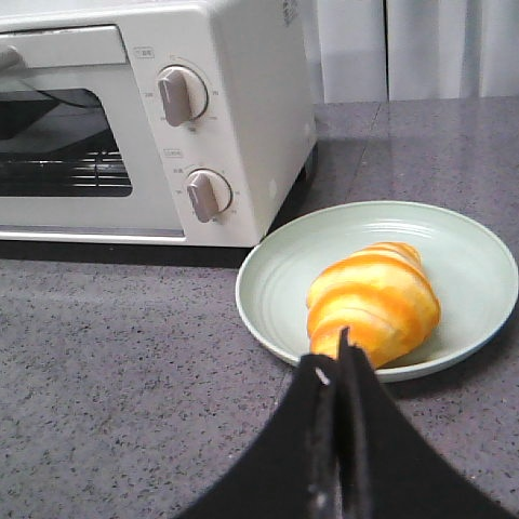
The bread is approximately 7.6 cm in width.
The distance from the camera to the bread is 30.2 cm.
